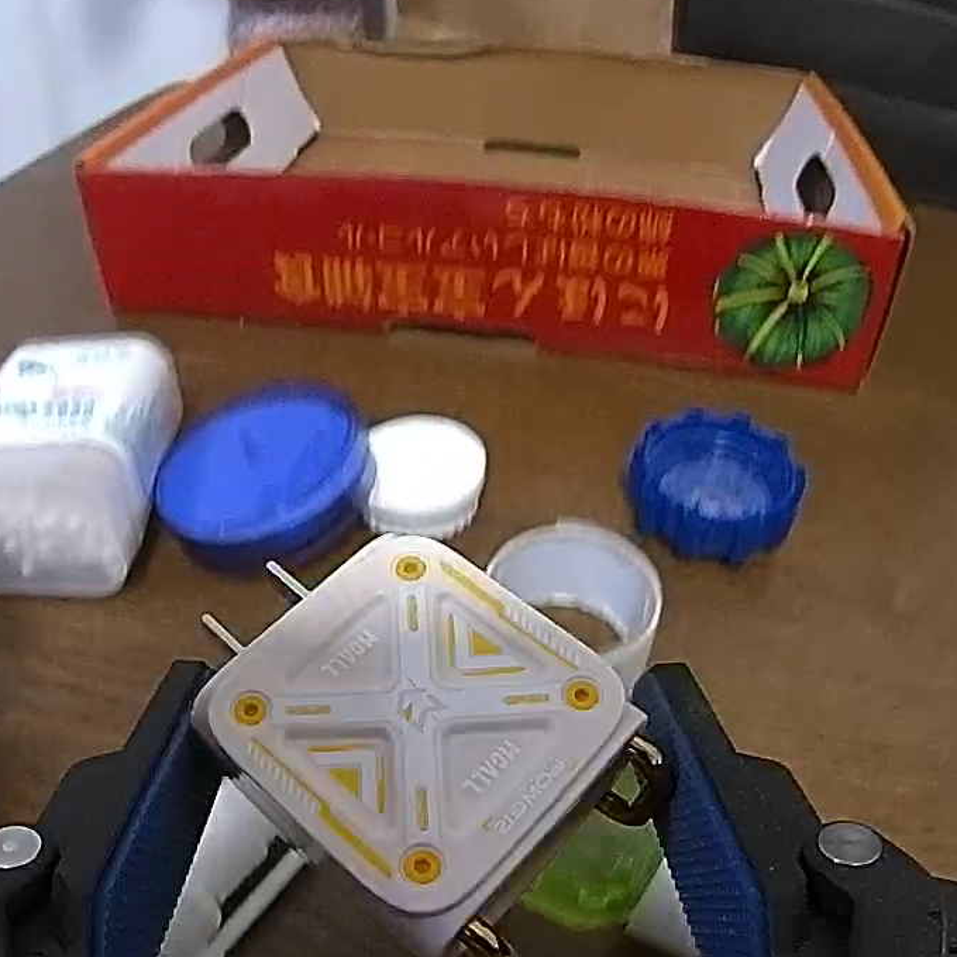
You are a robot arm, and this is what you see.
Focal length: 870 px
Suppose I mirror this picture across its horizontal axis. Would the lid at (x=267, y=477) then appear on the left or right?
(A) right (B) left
(B)
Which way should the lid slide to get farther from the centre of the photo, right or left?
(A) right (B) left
(B)
